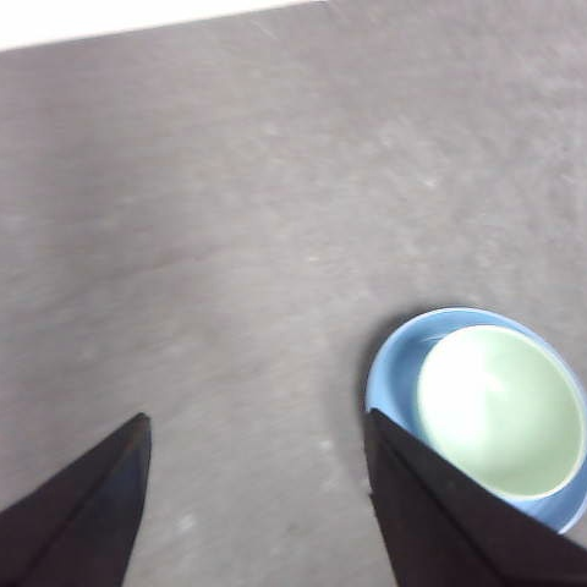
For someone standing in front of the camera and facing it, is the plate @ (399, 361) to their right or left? left
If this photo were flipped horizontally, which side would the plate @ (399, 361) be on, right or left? left
